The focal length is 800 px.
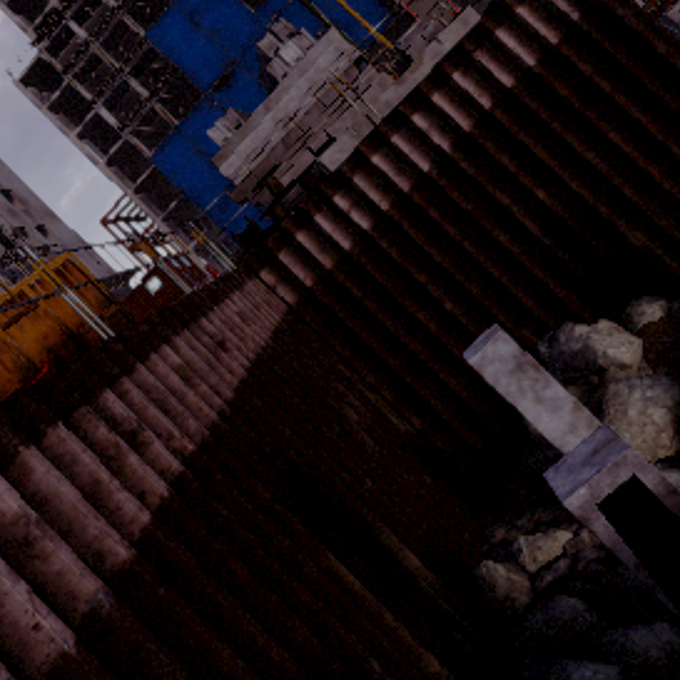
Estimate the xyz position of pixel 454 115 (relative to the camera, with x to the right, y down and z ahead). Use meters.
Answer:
(1.94, -4.07, 14.96)

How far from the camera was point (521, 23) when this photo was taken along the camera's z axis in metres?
14.7

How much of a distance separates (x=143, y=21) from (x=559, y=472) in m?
79.2

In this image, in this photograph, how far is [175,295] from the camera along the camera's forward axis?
153 feet

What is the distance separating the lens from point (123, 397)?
6423 millimetres

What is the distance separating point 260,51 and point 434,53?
4402mm

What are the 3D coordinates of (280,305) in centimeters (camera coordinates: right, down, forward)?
(-123, -68, 1538)

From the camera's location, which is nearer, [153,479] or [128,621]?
[128,621]

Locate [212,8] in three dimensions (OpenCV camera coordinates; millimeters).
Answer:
(-11570, -29922, 69590)

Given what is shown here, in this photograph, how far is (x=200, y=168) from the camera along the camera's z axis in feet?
237

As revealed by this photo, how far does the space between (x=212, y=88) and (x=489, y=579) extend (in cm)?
6680

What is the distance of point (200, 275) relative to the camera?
50619mm

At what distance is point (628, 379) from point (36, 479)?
9467mm

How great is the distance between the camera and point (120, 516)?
197 inches

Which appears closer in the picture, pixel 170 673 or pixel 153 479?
pixel 170 673

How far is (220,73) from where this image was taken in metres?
70.6

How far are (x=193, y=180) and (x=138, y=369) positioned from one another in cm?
6810

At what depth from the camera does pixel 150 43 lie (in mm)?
71831

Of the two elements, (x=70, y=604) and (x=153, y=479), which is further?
(x=153, y=479)

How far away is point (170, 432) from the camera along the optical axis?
653 cm

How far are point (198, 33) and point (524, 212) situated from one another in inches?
2463
